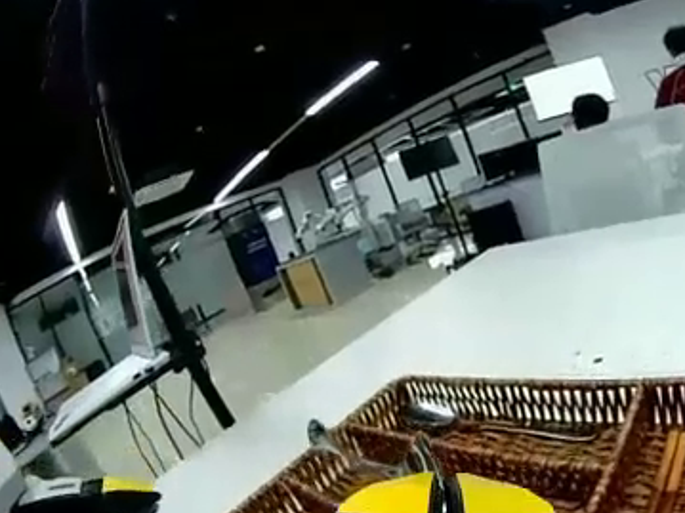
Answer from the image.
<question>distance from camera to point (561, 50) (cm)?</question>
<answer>About 376.1 centimetres.</answer>
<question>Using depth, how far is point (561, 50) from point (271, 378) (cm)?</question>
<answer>I'd say 461.6 centimetres.</answer>
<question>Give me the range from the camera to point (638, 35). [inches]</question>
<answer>Roughly 117.4 inches.</answer>
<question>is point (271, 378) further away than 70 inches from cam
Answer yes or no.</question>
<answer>Yes.</answer>
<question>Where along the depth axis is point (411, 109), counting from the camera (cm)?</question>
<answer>Its depth is about 531.6 centimetres.</answer>
